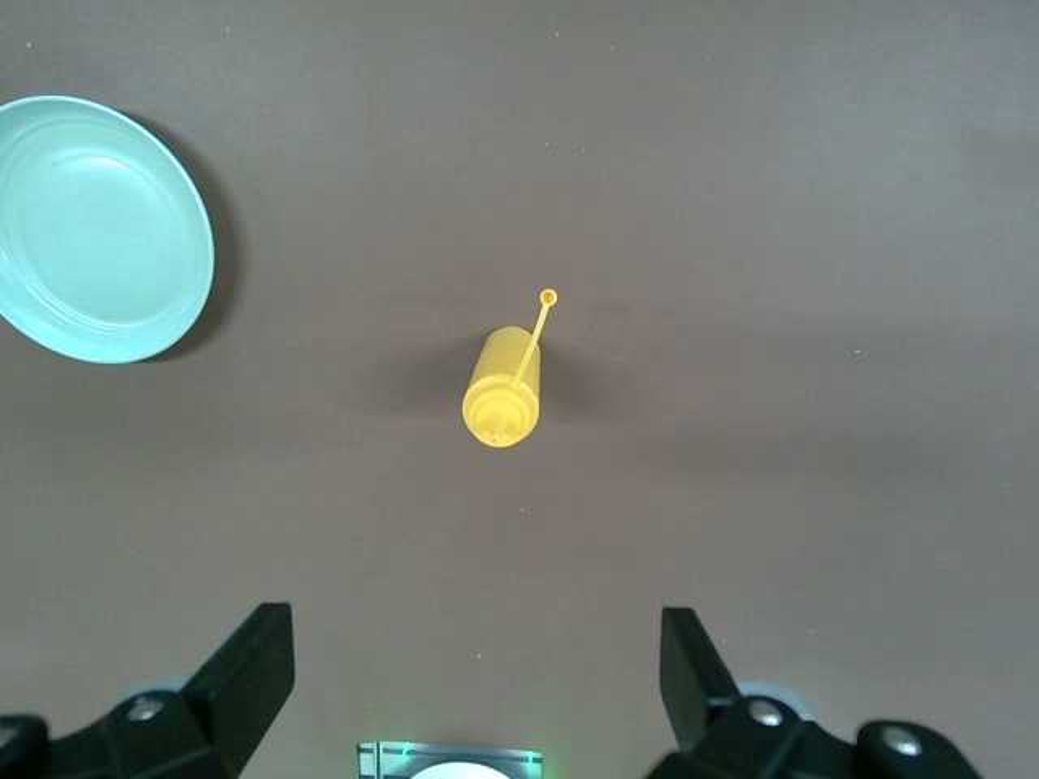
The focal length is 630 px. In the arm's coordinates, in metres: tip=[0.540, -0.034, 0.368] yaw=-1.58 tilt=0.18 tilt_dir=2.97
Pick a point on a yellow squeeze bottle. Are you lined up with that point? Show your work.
Yellow squeeze bottle: pixel (504, 396)
Going straight down, the gripper lands at: (511, 389)
Gap right in the picture: about -0.004 m
Gap up in the picture: about -0.003 m
Picture right, in the arm's axes = (cos(yaw), sin(yaw)) = (cos(-1.58), sin(-1.58)) = (-0.009, -1.000)
Picture up, in the arm's axes = (-sin(yaw), cos(yaw)) = (1.000, -0.009)
Move = gap right * picture right + gap up * picture up = -0.004 * (-0.009, -1.000) + (-0.003) * (1.000, -0.009) = (-0.003, 0.004) m
Target = tip + move = (0.540, -0.034) + (-0.003, 0.004) = (0.537, -0.030) m
Distance to move = sqrt((-0.003)^2 + 0.004^2) = 0.005 m
Lined up (within 0.02 m)? 0.005 < 0.02, so yes
